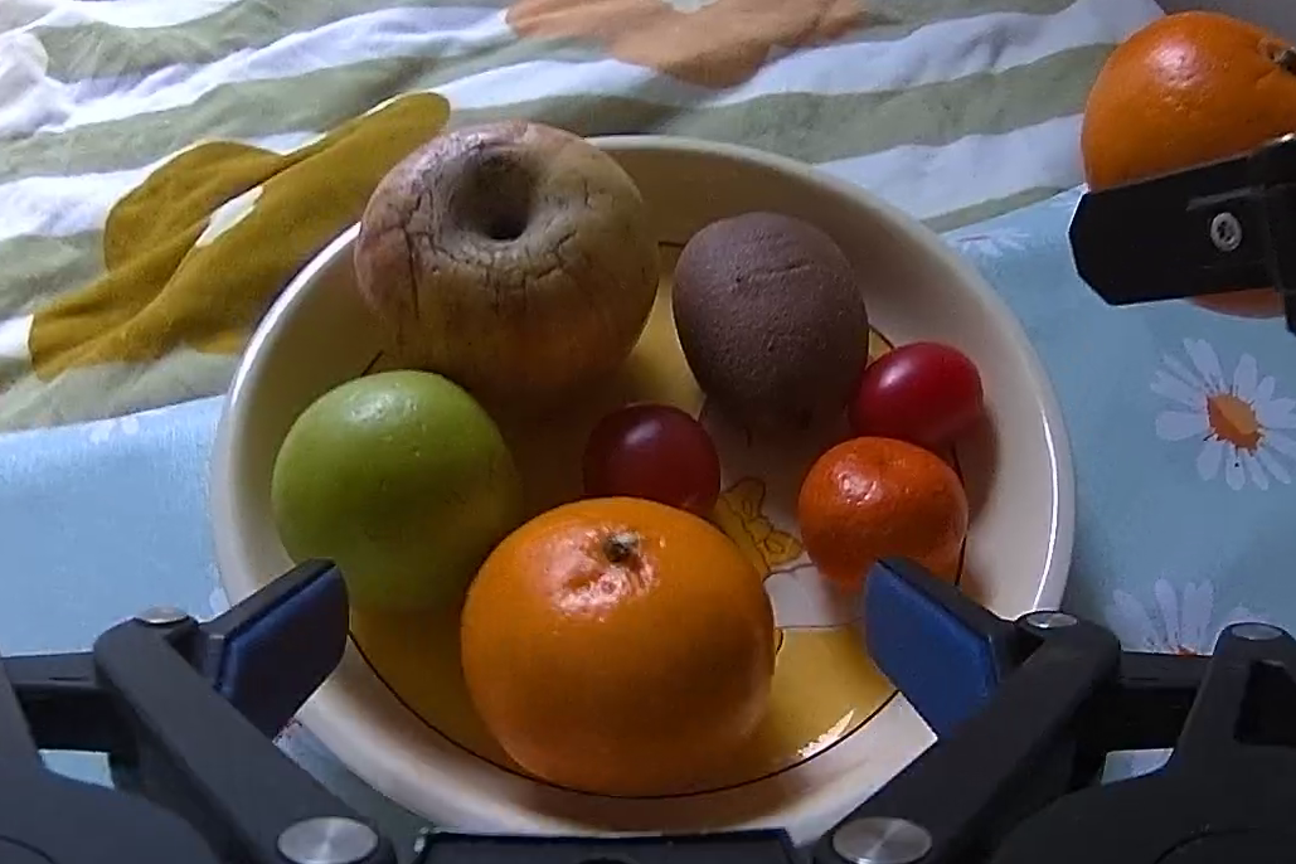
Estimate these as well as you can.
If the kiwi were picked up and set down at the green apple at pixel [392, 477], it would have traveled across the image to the left.
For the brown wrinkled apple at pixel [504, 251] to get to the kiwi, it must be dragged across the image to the right.
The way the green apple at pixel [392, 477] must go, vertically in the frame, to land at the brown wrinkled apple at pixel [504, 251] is up.
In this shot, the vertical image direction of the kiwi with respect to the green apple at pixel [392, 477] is up.
